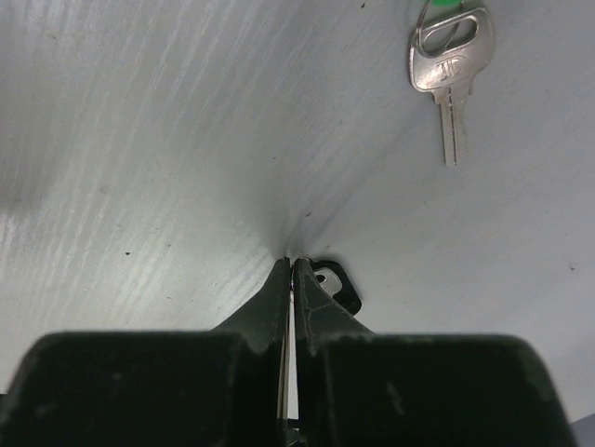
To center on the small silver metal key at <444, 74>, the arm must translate right.
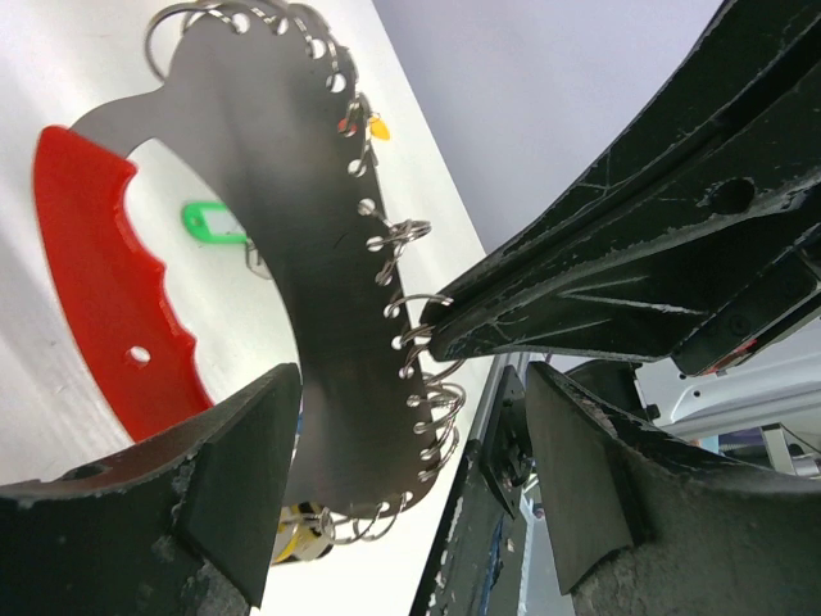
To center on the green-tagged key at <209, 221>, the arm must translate left.
